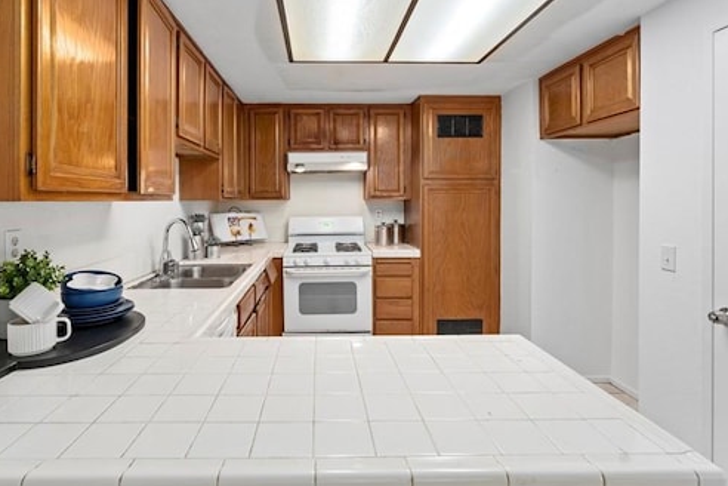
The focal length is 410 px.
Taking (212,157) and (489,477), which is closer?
(489,477)

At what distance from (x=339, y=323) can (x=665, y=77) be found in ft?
8.53

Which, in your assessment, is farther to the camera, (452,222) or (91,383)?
(452,222)

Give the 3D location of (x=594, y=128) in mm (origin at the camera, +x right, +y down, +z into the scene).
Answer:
(1428, -730, 2662)

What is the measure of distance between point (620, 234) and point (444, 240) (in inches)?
49.9

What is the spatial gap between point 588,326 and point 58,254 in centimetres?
342

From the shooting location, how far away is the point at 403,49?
7.38 feet

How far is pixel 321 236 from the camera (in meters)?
3.93

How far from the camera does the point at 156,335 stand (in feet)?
4.17

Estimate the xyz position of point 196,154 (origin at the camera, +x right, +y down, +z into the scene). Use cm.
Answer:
(-110, -58, 253)

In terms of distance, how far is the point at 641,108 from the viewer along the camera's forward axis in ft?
6.94

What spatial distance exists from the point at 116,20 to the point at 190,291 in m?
1.17

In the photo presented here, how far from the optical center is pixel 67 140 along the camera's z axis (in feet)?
3.20

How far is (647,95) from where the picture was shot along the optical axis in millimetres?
2060

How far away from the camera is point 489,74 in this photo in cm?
286

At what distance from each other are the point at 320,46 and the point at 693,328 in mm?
2188

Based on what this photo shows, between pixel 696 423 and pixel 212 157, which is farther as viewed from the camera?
pixel 212 157

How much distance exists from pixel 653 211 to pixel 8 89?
8.26 ft

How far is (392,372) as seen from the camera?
3.46 feet

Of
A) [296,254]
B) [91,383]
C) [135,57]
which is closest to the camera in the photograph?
[91,383]

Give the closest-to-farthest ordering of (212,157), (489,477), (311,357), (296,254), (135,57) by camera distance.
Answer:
1. (489,477)
2. (311,357)
3. (135,57)
4. (212,157)
5. (296,254)

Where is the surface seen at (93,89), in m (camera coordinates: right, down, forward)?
(-0.80, -0.45, 1.10)

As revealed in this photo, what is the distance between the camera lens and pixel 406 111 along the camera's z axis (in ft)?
12.3
